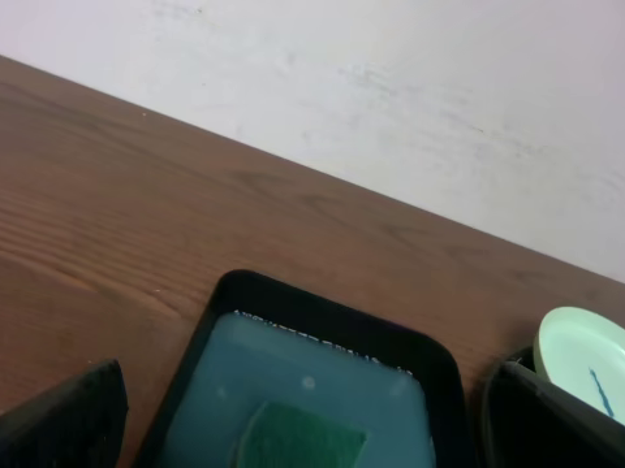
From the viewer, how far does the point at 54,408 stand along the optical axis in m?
0.069

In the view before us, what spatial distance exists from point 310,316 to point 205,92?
34.8 centimetres

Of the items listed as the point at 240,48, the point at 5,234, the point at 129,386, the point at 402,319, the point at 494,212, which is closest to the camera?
the point at 129,386

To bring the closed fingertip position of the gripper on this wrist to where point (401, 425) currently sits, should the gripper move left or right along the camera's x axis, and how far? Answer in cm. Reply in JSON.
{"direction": "right", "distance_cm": 6.4}

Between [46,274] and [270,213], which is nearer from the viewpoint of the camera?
[46,274]

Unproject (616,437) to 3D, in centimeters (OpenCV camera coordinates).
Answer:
(4.5, 3.0, 6.2)

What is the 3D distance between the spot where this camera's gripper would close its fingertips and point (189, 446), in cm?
17.0

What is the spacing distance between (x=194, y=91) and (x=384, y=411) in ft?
1.426

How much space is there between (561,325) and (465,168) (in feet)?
0.823

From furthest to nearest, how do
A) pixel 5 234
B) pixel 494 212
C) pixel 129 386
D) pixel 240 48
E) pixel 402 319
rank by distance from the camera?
pixel 494 212, pixel 240 48, pixel 402 319, pixel 5 234, pixel 129 386

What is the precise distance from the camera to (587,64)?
52.1cm

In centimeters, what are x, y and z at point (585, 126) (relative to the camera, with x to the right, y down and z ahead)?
(36.7, -14.4, 56.6)

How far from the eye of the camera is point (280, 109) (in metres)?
0.546

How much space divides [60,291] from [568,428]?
0.982 ft

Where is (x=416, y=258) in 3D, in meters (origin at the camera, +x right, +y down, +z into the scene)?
(0.123, 0.029, 0.504)

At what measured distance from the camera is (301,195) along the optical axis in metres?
0.518

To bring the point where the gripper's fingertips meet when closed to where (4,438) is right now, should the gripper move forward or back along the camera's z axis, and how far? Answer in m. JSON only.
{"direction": "back", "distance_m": 0.036}

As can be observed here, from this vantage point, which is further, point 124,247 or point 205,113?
point 205,113

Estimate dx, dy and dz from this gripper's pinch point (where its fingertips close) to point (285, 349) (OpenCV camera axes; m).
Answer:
(-0.018, 0.050, 0.215)

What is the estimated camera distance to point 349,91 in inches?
21.03

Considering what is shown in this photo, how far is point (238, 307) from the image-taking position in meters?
0.317

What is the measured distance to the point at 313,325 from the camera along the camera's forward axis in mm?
326

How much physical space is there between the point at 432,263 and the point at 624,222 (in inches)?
14.72

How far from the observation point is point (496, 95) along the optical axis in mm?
539

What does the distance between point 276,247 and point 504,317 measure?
270 mm

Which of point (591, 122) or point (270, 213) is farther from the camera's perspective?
point (591, 122)

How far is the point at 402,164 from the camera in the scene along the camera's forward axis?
0.588 meters
